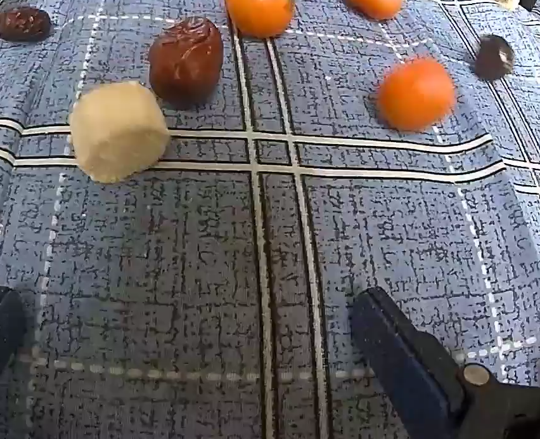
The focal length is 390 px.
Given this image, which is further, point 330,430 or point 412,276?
point 412,276

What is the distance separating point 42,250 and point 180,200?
50 millimetres

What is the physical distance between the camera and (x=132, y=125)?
109mm

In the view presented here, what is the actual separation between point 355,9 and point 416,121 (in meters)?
0.10

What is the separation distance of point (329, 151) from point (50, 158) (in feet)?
0.35

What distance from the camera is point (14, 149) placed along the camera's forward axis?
0.12 meters

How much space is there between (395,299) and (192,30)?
118 mm

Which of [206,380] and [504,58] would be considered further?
[504,58]

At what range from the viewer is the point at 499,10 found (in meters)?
0.23

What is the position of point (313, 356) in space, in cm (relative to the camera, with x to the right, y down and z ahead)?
(1.4, 4.1, 11.3)

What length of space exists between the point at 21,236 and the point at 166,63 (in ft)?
0.26

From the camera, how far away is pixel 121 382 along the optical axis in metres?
0.10

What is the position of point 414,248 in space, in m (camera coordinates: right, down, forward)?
(0.053, 0.012, 0.135)

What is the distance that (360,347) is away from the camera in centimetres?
11.0

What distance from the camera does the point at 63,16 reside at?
159 mm

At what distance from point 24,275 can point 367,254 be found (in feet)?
0.37

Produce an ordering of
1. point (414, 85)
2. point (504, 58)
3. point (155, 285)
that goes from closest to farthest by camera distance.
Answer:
point (155, 285)
point (414, 85)
point (504, 58)

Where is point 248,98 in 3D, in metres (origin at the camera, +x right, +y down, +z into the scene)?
(-0.008, -0.050, 0.154)

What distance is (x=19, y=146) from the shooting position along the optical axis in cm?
12.4

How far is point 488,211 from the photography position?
0.480 feet

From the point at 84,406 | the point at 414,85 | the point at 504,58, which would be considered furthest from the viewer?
the point at 504,58

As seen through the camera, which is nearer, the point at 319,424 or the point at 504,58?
the point at 319,424

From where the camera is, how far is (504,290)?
0.436 feet
